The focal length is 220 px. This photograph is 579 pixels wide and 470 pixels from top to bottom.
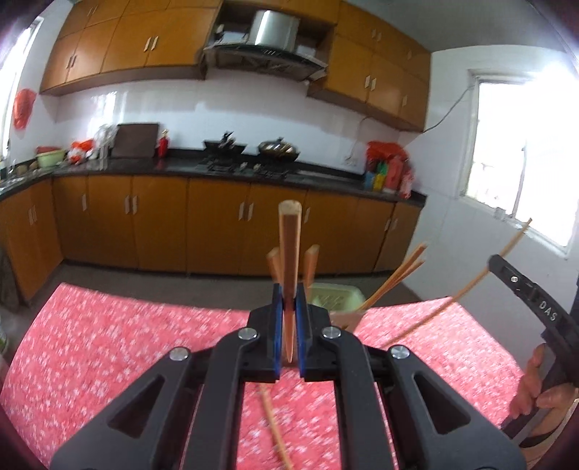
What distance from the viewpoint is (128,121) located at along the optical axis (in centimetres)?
128.5

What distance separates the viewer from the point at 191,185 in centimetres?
117.4

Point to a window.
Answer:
(521, 156)

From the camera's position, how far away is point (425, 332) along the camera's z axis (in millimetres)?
450

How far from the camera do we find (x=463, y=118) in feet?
3.98

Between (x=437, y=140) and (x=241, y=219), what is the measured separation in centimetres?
178.1

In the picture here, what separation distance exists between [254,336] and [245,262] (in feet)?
4.72

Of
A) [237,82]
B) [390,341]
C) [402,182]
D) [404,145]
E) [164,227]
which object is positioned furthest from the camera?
[404,145]

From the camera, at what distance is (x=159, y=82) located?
1239 mm

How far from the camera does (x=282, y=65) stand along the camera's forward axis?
122.5cm

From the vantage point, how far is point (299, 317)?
9.3 centimetres

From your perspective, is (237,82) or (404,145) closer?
(237,82)

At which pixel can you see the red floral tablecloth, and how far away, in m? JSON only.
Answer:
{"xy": [127, 344], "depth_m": 0.272}

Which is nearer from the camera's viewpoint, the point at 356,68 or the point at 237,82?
the point at 356,68

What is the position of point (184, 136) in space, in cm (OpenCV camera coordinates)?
(-82.1, -78.4, 149.6)

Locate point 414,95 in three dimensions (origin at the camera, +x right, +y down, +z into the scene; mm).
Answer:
(1137, -1268, 1471)

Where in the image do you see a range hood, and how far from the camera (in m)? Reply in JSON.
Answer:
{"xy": [268, 54], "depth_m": 1.066}

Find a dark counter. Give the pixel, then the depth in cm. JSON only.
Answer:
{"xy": [181, 168], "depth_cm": 118.7}

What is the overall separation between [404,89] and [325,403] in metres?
2.14

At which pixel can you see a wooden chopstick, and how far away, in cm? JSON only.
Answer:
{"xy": [288, 253], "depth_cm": 9.3}

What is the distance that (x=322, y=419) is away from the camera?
24.0 cm

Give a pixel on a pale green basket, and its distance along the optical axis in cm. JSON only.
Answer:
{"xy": [337, 297], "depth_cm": 34.4}

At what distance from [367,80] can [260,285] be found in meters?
1.76
